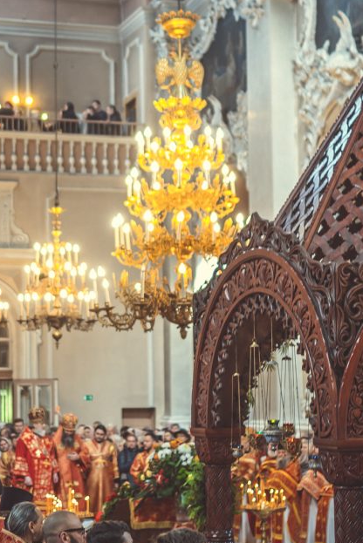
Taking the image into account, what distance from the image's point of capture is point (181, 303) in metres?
11.1

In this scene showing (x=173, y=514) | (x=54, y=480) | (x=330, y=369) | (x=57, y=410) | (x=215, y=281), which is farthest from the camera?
(x=57, y=410)

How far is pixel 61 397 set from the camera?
23302mm

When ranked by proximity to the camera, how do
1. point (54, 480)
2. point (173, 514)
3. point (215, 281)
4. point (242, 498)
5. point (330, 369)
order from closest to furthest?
point (330, 369)
point (215, 281)
point (173, 514)
point (242, 498)
point (54, 480)

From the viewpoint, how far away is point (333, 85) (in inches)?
666

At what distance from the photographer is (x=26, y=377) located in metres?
23.1

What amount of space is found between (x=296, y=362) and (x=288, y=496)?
348cm

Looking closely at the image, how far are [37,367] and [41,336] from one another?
585 mm

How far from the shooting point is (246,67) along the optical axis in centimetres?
1936

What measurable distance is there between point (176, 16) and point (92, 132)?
511 inches

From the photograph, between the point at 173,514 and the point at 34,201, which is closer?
the point at 173,514

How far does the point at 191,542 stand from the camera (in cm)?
464

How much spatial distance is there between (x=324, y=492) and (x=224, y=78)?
33.9 ft

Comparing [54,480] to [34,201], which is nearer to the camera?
[54,480]

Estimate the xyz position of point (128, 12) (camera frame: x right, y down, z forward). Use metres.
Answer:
(-1.09, -5.35, 24.92)

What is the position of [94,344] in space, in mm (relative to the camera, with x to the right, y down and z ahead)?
(-1679, 1411, 23597)

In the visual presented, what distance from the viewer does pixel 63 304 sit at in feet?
49.4

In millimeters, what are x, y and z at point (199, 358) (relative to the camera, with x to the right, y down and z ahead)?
(103, 505, 7120)

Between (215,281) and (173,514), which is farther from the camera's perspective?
(173,514)

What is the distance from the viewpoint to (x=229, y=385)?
7098 mm

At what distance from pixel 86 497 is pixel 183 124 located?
17.3ft

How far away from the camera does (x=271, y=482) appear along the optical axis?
39.2ft

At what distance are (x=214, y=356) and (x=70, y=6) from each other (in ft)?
63.5
